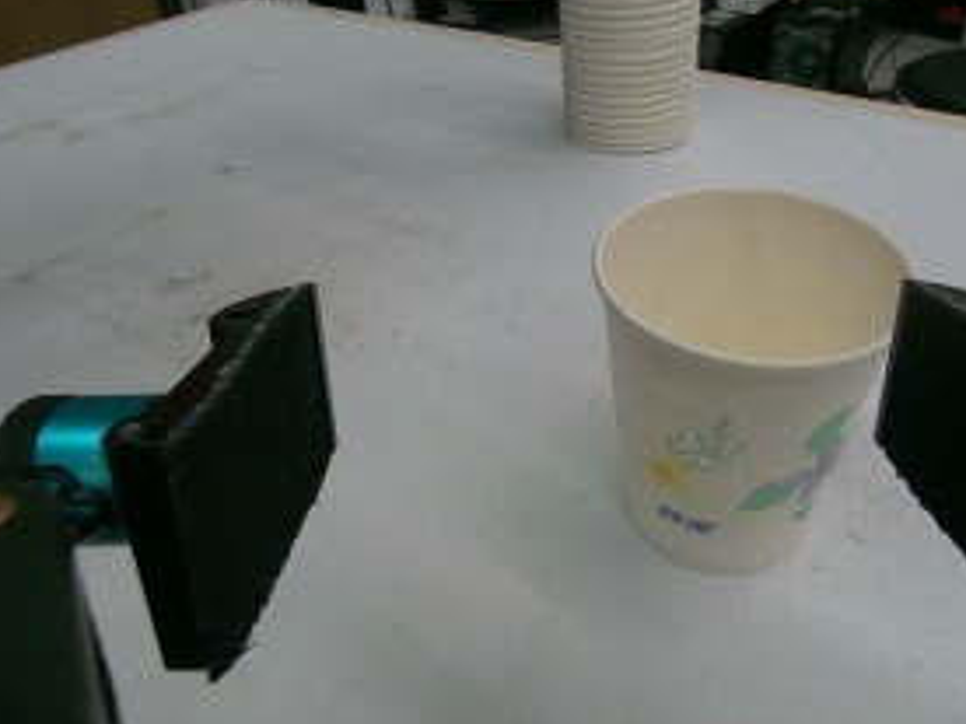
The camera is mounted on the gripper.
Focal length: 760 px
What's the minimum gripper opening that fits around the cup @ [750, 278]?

5.6 cm

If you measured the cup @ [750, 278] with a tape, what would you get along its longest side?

9.8 cm

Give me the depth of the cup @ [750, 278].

20.7 cm

